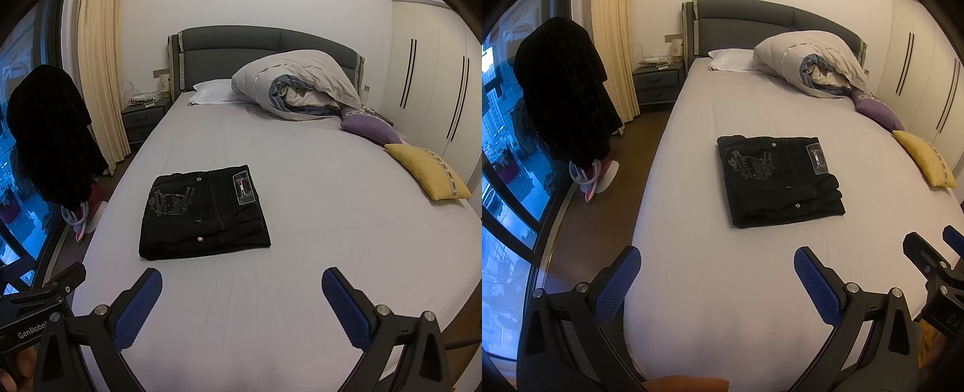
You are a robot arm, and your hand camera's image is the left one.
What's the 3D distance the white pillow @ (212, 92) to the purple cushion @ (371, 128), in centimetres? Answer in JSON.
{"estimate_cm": 109.7}
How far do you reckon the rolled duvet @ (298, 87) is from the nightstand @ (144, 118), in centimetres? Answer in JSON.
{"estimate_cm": 133.2}
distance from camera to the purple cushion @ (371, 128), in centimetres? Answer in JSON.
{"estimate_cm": 83.7}
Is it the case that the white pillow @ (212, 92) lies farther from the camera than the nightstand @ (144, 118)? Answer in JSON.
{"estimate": false}
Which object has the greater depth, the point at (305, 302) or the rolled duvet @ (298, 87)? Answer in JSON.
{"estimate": "rolled duvet @ (298, 87)"}
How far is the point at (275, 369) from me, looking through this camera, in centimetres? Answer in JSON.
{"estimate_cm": 18.6}
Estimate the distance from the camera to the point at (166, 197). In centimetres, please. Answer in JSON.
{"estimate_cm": 41.6}
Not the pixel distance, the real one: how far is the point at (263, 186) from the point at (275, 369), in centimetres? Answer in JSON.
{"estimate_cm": 41.7}
